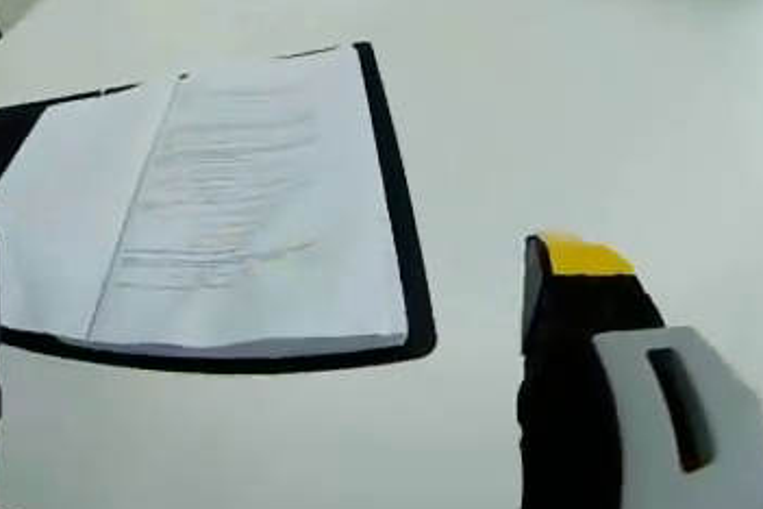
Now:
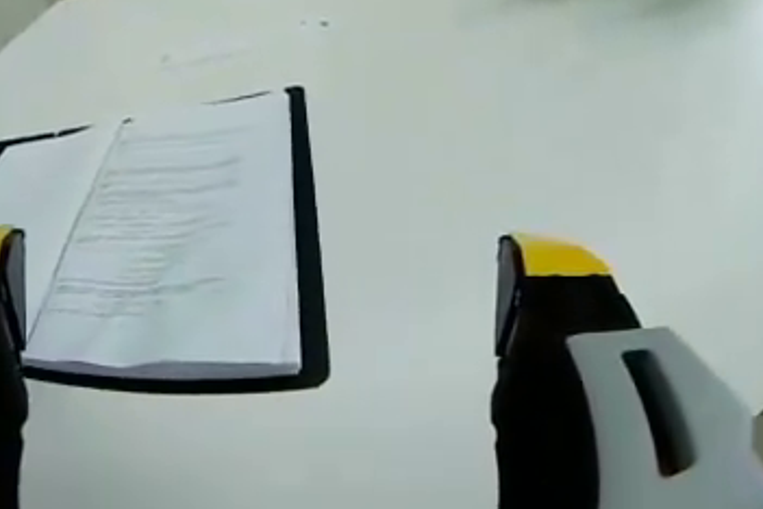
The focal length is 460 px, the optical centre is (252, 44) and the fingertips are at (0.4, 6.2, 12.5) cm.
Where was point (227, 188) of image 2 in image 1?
[306, 146]
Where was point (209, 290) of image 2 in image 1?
[301, 257]
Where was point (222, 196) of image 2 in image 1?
[303, 155]
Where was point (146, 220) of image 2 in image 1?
[220, 182]
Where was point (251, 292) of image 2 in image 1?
[347, 258]
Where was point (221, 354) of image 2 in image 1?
[321, 327]
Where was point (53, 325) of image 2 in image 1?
[124, 302]
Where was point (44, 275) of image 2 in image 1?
[104, 247]
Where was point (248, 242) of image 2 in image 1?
[337, 204]
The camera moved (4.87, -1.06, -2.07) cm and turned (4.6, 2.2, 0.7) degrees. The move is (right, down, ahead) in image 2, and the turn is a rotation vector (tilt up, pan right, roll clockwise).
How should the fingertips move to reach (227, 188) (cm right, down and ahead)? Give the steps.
In image 1: (306, 146)
Lens distortion: small
Without the rotation = (306, 146) rotated by (-4.6, -2.2, -0.7) degrees = (291, 184)
Parallax in x = 291 − 227 = 64 px
Pixels from centre = 291 − 252 = 39 px
Depth = (focal length × move right − pixels from centre × move ahead) / parallax = (460 × 4.87 − 39 × (-2.07)) / 64 = (2240.2 − (-80.73)) / 64 = 2320.93 / 64 = 36.3 cm
Right of the camera ≈ -2.1 cm
Down from the camera ≈ 11.7 cm
From the fingertips = (right, down, depth) − fingertips = (-2.1, 11.7, 36.3) − (0.4, 6.2, 12.5) = (-2.5, 5.5, 23.8) cm
Would the fingertips close on that exact spot? no
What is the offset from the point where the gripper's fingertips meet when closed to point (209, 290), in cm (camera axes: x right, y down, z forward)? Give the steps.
In image 1: (301, 257)
Lens distortion: too large to triangulate
Depth by eye ≈ 26.2 cm
Right of the camera ≈ -2.7 cm
Down from the camera ≈ 15.6 cm
From the fingertips = (right, down, depth) − fingertips = (-2.7, 15.6, 26.2) − (0.4, 6.2, 12.5) = (-3.1, 9.4, 13.7) cm
Would the fingertips close on that exact spot? no
